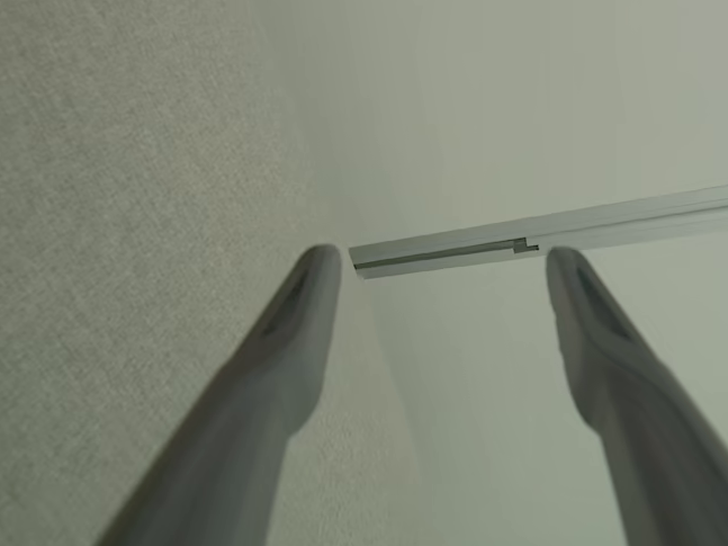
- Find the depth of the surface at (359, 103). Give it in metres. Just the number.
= 0.687
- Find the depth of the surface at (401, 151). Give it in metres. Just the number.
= 0.707
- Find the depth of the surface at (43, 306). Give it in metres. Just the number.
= 0.186
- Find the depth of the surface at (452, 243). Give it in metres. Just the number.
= 0.769
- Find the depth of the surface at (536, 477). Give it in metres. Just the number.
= 0.957
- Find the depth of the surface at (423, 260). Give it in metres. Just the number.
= 0.800
